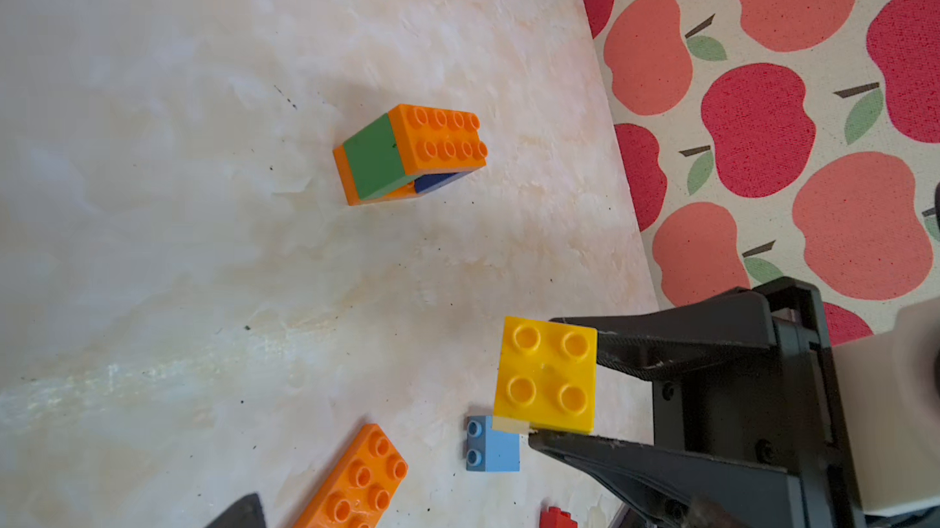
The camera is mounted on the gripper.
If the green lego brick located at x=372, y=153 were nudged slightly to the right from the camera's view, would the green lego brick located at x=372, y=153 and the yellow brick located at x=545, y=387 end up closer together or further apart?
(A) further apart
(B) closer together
(B) closer together
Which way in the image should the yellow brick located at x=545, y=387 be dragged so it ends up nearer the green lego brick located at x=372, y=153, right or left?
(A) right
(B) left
(B) left
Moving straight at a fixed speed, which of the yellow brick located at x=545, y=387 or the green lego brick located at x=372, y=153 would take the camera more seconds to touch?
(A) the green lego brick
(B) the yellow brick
(A) the green lego brick
